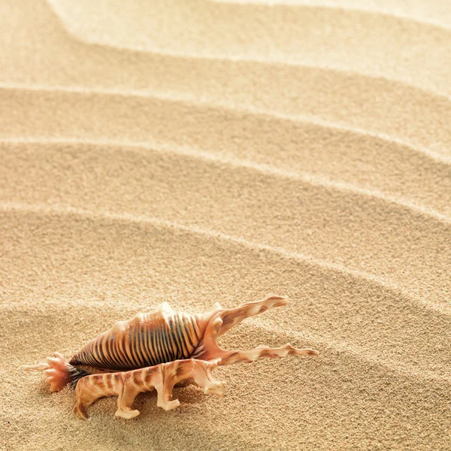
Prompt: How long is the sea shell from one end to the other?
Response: 13.5 centimeters

